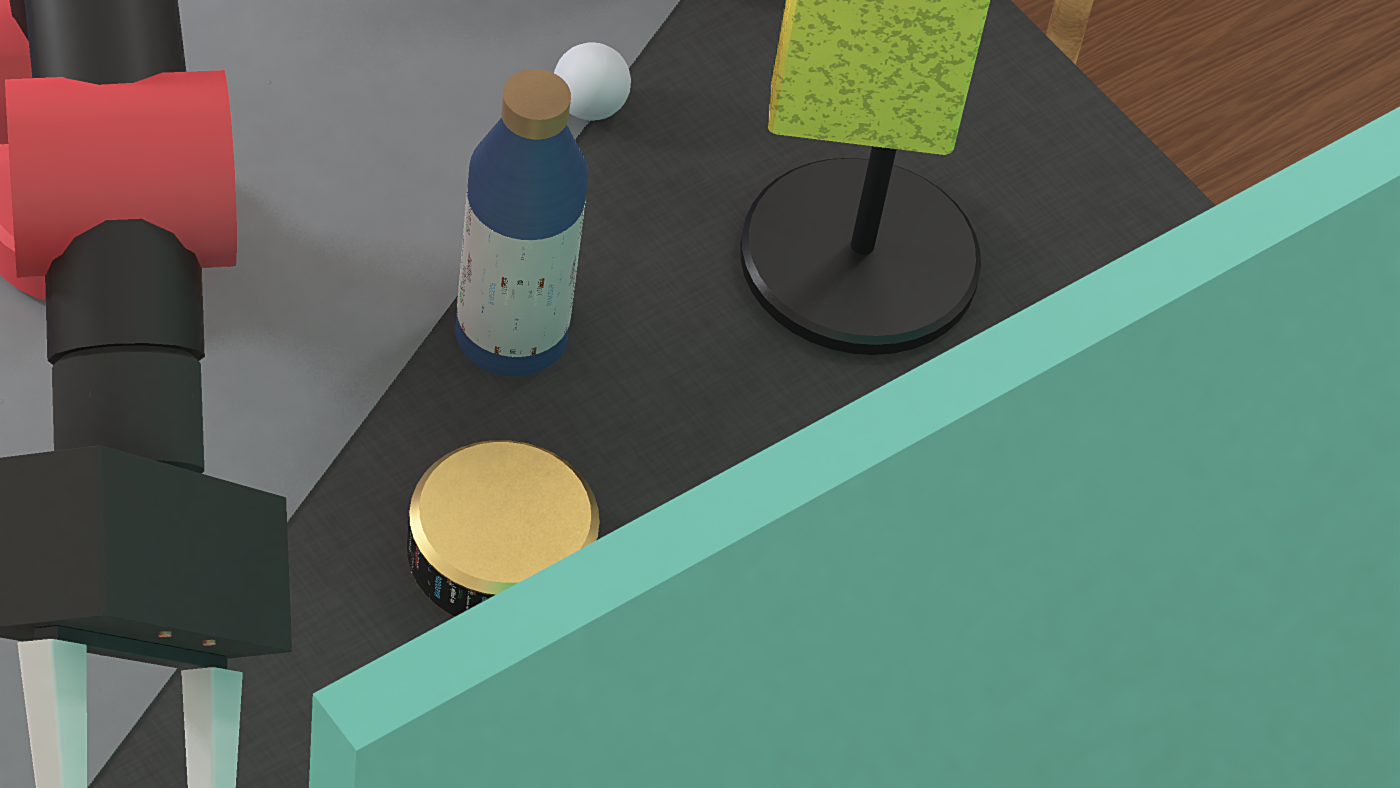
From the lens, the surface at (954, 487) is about 1.0 m away.
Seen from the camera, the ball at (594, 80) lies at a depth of 1.8 m.
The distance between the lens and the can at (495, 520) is 1.6 m.
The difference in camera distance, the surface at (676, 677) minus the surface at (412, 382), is -0.7 m.
